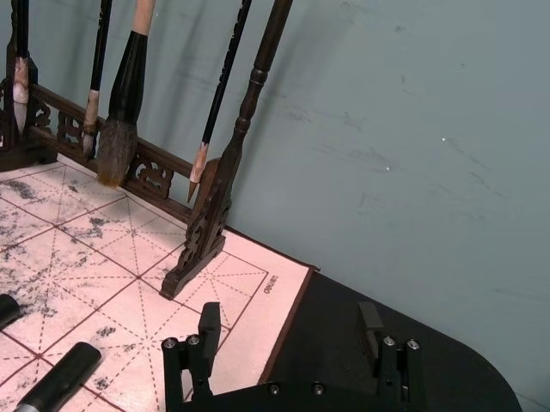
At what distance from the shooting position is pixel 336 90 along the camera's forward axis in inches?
14.17

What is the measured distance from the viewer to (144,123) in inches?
17.01

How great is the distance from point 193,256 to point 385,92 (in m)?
0.253

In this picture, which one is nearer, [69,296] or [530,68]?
[69,296]

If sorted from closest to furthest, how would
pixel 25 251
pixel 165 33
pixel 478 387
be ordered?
pixel 25 251 < pixel 478 387 < pixel 165 33

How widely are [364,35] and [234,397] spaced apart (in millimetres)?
343

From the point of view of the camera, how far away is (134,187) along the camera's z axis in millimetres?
334

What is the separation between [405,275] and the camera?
0.405 meters

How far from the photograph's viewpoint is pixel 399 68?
33.7 cm

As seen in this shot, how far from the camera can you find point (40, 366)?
0.219 metres

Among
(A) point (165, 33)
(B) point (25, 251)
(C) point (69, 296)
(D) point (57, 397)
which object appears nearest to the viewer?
(D) point (57, 397)

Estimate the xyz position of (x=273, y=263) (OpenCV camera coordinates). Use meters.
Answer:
(0.001, 0.068, 0.399)

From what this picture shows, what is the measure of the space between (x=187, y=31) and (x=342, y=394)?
0.395 metres

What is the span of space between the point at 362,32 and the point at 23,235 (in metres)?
0.375

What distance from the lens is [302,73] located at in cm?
36.3

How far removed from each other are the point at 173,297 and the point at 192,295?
1.9cm

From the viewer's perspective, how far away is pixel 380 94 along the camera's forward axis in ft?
1.146

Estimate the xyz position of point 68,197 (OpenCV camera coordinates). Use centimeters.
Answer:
(-22.7, -0.9, 37.3)

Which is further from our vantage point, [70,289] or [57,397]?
[70,289]

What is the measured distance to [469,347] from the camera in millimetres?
403

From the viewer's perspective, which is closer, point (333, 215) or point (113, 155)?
point (113, 155)

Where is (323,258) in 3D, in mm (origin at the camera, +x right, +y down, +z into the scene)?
(63, 66, 426)
